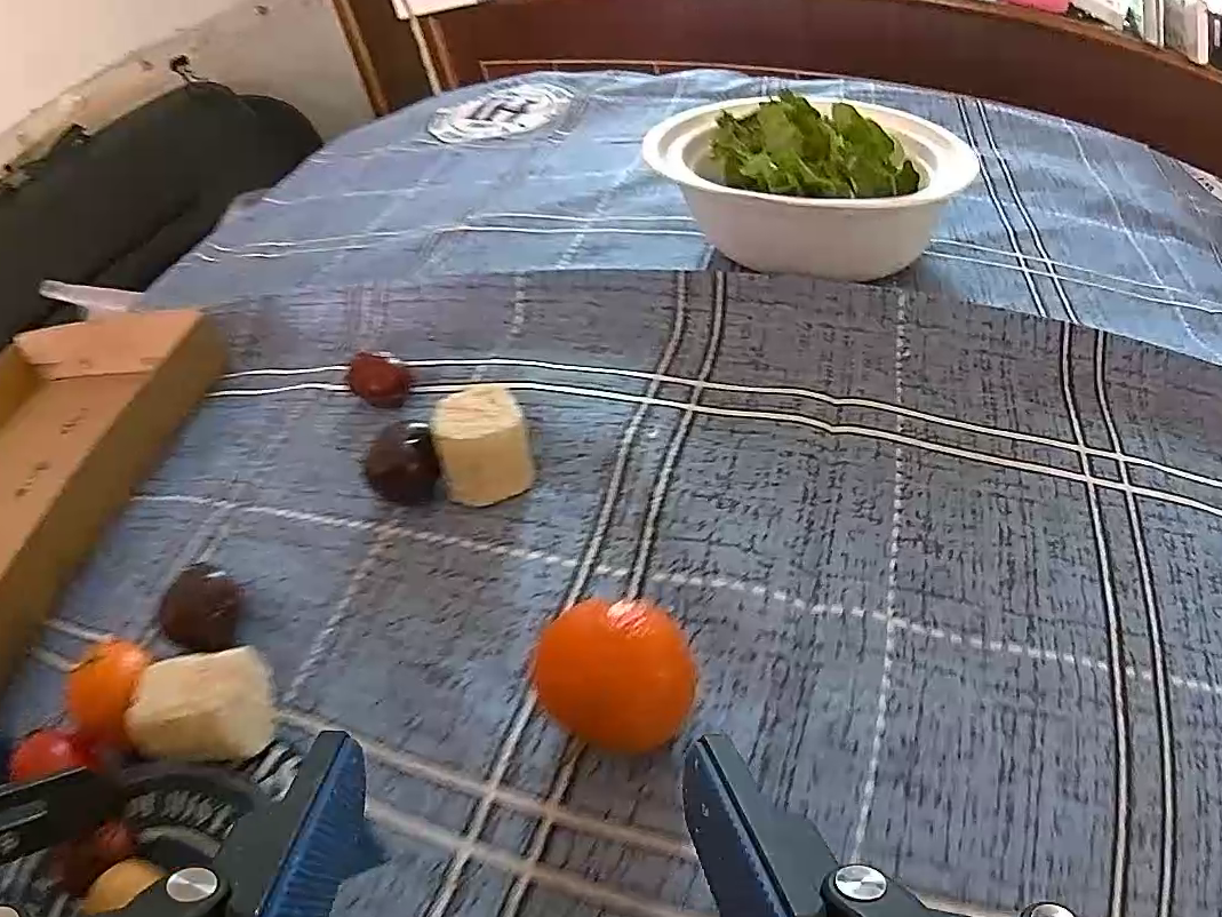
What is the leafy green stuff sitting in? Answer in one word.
Bowl
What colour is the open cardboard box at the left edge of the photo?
The cardboard box is brown.
How wide is the lone orange near (614, 671), for grasping purposes? Round it.
around 4 centimetres
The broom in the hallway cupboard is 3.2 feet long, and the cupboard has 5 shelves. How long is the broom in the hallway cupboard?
The broom is 3.2 feet long.
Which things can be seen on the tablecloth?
Orange fruit, pale chunks, dark round items, small red items, a bowl of leafy greens, a cardboard box
